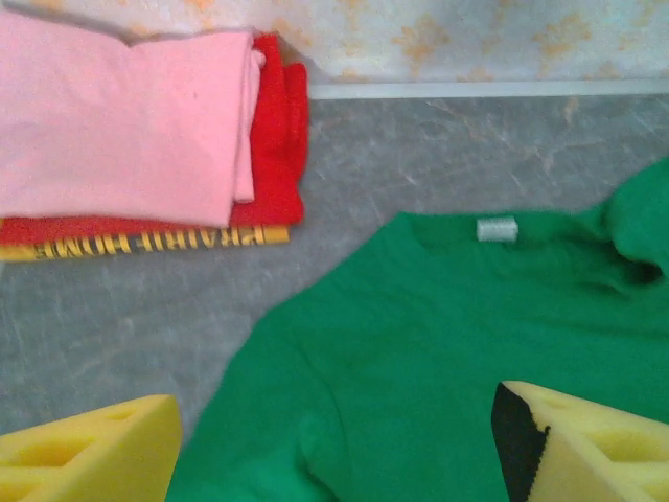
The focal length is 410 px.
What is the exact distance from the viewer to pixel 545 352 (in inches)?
12.86

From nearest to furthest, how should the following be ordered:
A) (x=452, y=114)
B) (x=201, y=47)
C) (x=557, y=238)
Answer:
1. (x=557, y=238)
2. (x=201, y=47)
3. (x=452, y=114)

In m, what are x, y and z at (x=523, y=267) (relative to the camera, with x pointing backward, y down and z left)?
(-0.355, 0.013, -0.168)

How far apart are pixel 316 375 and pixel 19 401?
0.237 m

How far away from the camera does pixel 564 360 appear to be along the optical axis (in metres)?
0.324

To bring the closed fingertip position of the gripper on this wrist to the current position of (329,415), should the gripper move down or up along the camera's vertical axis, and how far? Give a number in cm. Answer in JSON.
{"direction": "down", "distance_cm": 8.9}

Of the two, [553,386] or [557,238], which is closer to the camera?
[553,386]

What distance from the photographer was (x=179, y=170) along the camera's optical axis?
0.342m

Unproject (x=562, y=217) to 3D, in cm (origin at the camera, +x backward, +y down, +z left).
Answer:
(-35.3, -3.0, -20.2)

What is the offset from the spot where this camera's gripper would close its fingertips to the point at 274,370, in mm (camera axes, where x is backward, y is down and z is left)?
(-224, 57, 44)

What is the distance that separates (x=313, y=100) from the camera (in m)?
0.436

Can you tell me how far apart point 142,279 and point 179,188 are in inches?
3.56

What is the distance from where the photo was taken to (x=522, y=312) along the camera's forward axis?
34.0 cm

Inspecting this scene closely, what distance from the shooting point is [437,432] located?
1.002ft

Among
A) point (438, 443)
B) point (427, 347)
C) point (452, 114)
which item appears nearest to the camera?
point (438, 443)

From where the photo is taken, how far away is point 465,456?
29.8 cm

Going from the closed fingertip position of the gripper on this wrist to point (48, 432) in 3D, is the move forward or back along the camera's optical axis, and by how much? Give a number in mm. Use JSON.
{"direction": "back", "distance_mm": 21}

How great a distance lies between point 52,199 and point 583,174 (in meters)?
0.475

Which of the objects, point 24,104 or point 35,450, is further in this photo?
point 24,104

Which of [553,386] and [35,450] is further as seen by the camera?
[553,386]

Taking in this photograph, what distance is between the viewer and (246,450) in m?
0.276

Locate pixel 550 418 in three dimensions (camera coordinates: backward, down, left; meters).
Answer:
(-0.071, 0.029, -0.039)

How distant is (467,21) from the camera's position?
0.398 metres

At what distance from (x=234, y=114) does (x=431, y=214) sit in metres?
0.198

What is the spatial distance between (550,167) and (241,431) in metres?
0.363

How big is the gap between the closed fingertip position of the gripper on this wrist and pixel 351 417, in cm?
23.6

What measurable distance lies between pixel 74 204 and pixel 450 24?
380 mm
